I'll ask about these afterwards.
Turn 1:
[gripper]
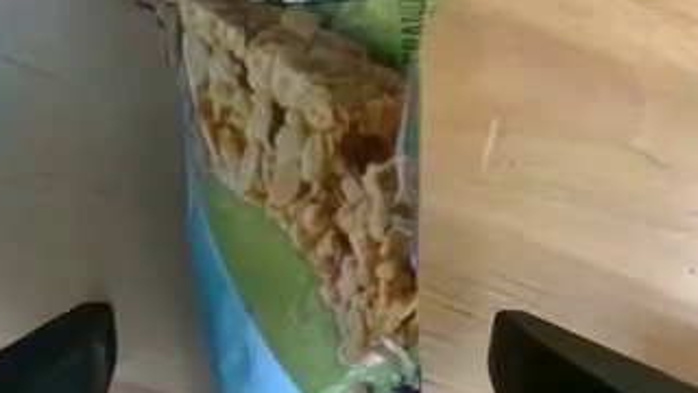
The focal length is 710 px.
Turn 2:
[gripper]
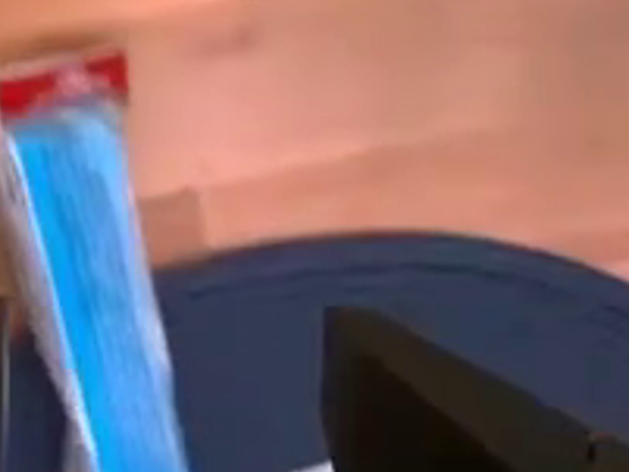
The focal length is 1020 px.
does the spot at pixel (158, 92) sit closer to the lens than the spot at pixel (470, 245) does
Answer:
yes
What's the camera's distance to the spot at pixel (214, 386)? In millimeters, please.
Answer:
263
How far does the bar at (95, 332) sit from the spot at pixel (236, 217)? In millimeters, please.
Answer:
52
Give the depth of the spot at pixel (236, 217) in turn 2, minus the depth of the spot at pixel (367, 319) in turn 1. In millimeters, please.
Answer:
175
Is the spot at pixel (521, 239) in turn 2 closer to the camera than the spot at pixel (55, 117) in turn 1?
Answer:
no
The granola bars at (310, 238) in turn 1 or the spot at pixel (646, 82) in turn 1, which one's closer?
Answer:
granola bars at (310, 238) in turn 1
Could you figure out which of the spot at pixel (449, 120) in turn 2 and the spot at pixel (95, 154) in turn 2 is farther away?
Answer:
spot at pixel (449, 120) in turn 2
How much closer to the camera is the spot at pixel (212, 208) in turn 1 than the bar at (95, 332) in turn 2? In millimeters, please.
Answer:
147
